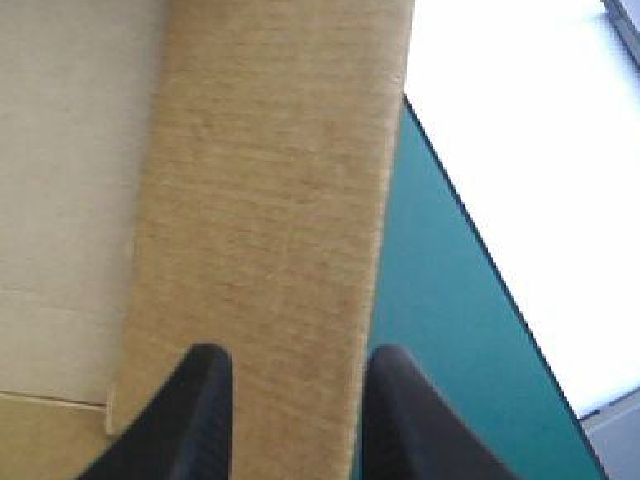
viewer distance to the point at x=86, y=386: 30.9 centimeters
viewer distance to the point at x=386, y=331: 32.6 centimeters
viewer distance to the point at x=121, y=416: 28.2 centimeters
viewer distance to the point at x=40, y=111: 30.6 centimeters
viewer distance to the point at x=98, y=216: 30.9 centimeters
